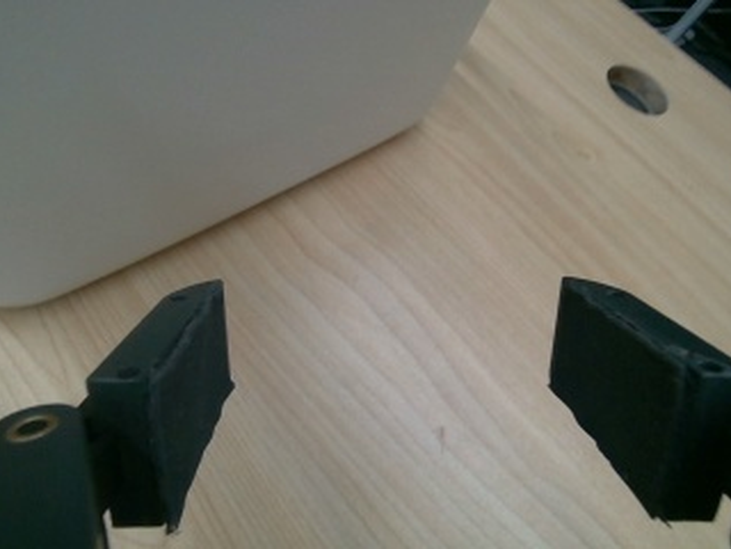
What distance separates pixel (x=439, y=483) from the camera, in cm? Roughly is fine. 19
How far into the scene is pixel (x=266, y=374), counting from the camera, in cm? Roughly is fine. 19
Depth estimate for pixel (x=515, y=280), please. [cm] Roughly is fine. 25
So how far away from us is pixel (x=227, y=508) in this picture, in cm? Roughly is fine. 17
From this vantage point, how far off is pixel (x=684, y=289), in cm? Roughly is fine. 28
How long would a straight line from pixel (x=684, y=289) to pixel (x=439, y=483) be, in cm? Roughly is fine. 19
